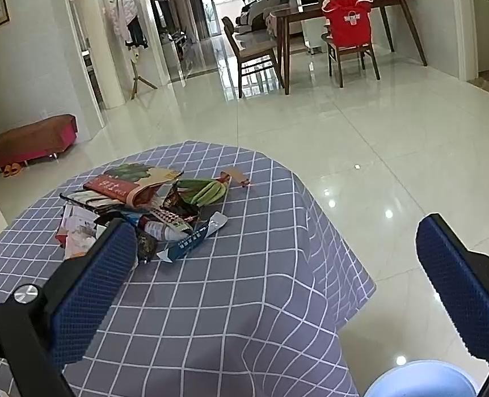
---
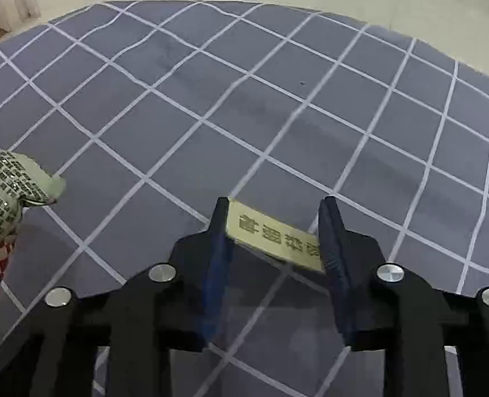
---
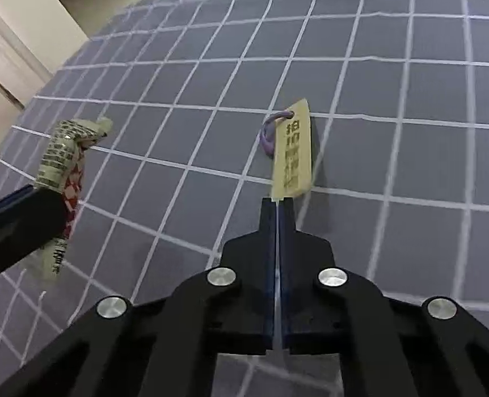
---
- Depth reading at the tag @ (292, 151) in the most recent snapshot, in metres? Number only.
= 0.15
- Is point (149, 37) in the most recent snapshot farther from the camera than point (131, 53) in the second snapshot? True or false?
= True.
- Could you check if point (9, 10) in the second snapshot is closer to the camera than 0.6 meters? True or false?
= False.
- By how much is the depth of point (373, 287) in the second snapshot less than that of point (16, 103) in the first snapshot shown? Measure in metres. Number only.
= 2.97
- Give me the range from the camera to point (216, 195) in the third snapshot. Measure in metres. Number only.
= 0.17
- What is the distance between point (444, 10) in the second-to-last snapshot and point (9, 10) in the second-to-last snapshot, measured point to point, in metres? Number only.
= 2.16
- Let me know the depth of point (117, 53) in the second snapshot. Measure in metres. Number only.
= 0.16
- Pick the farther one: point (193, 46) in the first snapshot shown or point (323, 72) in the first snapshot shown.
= point (193, 46) in the first snapshot shown
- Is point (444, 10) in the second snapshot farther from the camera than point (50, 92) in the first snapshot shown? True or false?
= False.
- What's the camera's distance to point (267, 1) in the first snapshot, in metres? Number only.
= 4.55
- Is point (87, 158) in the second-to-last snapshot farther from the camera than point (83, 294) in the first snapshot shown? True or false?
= True.
